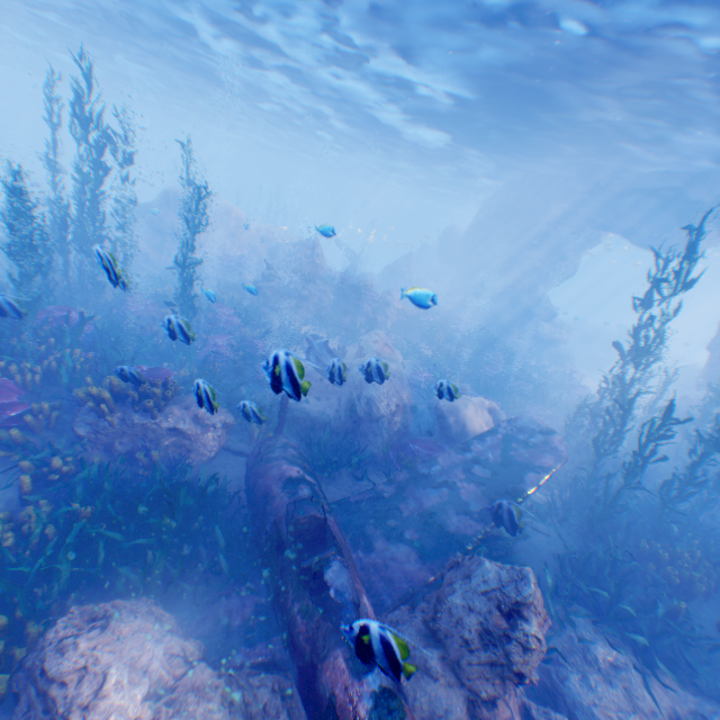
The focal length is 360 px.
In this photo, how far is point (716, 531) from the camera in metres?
10.1

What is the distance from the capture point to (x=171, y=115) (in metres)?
44.6

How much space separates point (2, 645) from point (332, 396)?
887 centimetres

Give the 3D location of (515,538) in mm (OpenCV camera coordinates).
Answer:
(3561, 4075, 8227)

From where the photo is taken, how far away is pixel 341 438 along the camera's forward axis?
415 inches

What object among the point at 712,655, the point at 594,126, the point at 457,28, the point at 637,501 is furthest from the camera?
the point at 594,126

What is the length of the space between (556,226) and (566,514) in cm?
2171

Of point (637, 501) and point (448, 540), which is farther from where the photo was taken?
point (637, 501)

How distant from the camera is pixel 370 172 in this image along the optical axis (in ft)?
151

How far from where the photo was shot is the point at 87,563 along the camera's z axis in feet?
17.9

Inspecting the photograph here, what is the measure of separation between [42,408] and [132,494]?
9.41ft

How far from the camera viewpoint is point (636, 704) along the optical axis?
19.6ft

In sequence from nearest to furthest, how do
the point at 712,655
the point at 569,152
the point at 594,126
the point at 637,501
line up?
1. the point at 712,655
2. the point at 637,501
3. the point at 594,126
4. the point at 569,152

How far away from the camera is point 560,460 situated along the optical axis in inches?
322

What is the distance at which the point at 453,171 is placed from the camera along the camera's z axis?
106 feet

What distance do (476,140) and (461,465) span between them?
71.0ft

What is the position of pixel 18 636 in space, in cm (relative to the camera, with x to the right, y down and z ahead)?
(-445, 360, 469)

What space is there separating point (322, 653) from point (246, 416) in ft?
12.5

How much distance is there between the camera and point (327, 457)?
10.1 meters

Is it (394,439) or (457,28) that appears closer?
(394,439)

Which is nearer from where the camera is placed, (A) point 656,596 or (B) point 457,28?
(A) point 656,596

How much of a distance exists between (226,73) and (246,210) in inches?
1255

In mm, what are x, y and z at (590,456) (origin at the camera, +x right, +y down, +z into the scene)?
(7030, 2939, 11000)
